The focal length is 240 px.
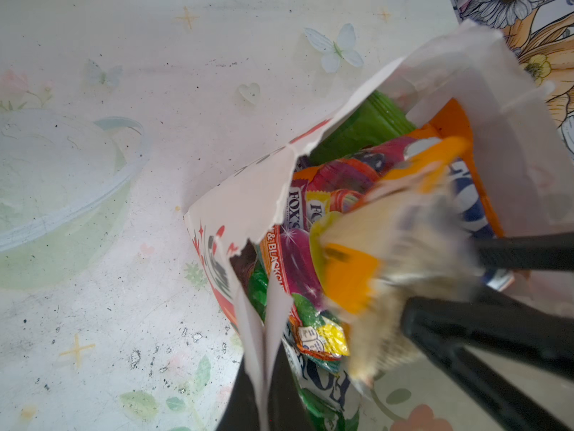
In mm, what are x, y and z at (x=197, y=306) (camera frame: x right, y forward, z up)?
(-114, 297, -106)

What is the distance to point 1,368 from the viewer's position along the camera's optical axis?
22.4cm

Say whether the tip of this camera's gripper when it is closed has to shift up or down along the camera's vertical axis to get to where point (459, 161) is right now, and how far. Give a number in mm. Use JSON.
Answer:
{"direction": "up", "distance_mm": 74}

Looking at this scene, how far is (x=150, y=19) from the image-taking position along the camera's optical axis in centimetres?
31.9

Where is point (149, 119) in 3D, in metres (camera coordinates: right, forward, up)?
(-0.184, 0.303, 0.119)

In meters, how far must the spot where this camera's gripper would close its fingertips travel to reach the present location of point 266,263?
0.06

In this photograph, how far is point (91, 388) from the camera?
24.9cm

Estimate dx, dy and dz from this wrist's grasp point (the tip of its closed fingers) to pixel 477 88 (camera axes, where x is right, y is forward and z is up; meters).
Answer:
(0.114, 0.046, 0.114)

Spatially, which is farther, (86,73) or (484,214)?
(86,73)

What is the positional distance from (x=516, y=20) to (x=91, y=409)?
0.95 metres

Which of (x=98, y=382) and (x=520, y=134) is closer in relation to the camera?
(x=520, y=134)

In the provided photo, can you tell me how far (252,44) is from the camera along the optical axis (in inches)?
14.63

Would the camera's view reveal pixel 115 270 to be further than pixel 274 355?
Yes

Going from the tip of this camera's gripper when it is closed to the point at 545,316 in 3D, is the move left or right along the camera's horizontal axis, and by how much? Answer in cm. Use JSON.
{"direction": "right", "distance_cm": 7.1}

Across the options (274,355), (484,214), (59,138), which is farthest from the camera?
(59,138)

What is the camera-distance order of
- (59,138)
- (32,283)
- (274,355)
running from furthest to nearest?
1. (59,138)
2. (32,283)
3. (274,355)

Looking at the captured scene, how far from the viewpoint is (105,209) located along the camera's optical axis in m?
0.27

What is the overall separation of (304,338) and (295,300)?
0.02 m

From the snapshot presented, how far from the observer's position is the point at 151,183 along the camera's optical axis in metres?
0.29

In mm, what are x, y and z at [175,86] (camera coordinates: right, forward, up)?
(-157, 320, 169)

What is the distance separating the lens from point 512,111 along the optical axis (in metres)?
0.14

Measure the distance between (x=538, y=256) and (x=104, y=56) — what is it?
0.44m

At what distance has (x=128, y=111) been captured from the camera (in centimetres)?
29.5

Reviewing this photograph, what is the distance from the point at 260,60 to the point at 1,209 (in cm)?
37.6

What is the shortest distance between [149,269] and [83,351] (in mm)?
101

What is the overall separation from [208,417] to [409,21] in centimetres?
71.8

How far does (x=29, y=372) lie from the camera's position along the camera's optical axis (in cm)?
23.1
